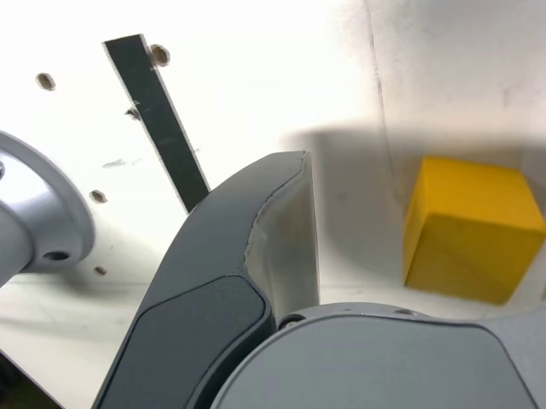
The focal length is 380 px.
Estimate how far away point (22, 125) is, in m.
0.195
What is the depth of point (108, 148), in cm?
19.2
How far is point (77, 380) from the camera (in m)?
0.376
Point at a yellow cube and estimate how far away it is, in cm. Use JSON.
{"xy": [475, 228], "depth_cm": 12.6}
